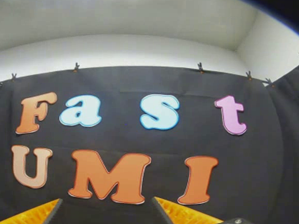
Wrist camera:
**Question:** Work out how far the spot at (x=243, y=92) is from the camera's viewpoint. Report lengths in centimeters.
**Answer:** Around 94.8 centimeters.

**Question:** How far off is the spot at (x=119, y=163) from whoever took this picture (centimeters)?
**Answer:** Around 75.2 centimeters.

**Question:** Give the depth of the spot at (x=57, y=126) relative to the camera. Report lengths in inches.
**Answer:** Around 32.4 inches.

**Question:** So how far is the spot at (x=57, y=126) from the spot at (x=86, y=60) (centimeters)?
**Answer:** Around 127.4 centimeters.

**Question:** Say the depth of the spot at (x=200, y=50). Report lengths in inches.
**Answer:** Around 80.7 inches.

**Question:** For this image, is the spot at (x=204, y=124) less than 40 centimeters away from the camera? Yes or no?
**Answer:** No.

